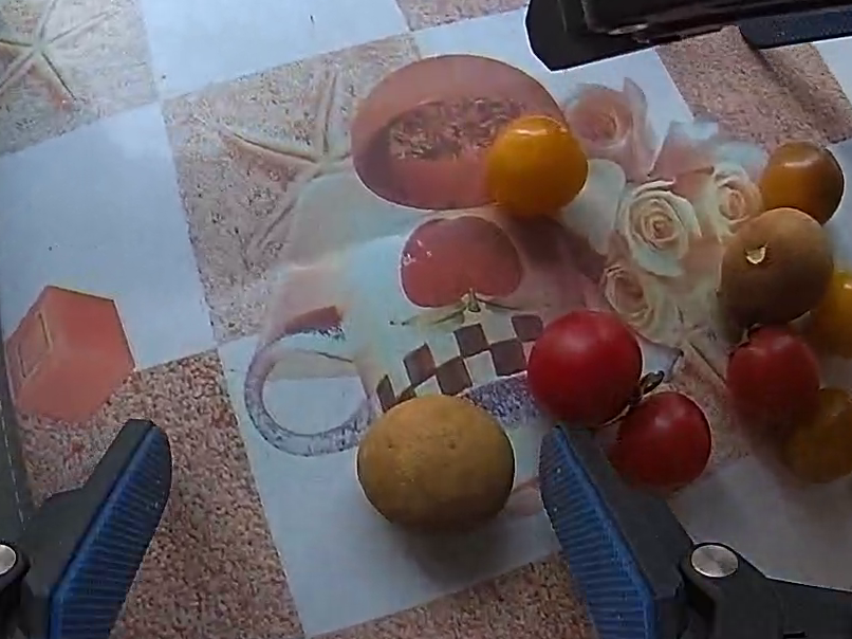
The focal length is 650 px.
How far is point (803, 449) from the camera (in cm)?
11.6
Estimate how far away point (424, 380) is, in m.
0.132
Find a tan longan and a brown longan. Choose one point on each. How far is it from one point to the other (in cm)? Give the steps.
Tan longan: at (436, 459), depth ≈ 10.6 cm
Brown longan: at (777, 267), depth ≈ 11.9 cm
Offset across the image ≈ 8.4 cm
Depth offset = 11.9 - 10.6 = 1.3 cm
Straight-line distance = √(offset across the image² + depth offset²) = √(8.4² + 1.3²) = 8.5 cm
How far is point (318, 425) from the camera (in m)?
0.129
